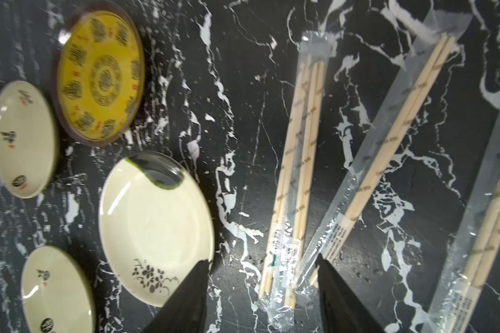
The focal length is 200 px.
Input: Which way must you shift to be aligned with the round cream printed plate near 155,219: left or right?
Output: Left.
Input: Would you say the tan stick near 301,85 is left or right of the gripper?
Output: Right.
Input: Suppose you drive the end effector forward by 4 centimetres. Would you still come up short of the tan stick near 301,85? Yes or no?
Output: Yes.
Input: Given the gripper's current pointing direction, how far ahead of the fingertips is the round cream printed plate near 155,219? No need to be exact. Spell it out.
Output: Ten centimetres.
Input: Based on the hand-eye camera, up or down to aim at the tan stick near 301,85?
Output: Up.
